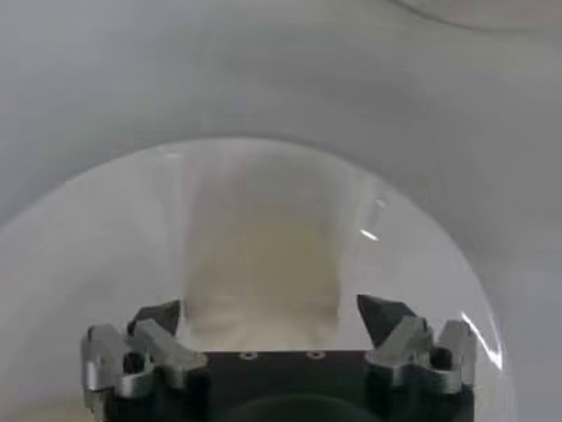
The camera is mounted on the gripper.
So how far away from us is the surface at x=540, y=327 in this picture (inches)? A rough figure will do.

Approximately 12 inches.

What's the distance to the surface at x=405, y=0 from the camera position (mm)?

Approximately 265 millimetres.

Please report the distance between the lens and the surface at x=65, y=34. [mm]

Approximately 222 millimetres.

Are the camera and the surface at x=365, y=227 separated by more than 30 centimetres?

No.

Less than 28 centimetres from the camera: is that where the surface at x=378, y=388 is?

Yes.

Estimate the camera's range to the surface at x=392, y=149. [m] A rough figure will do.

Approximately 0.27 metres.

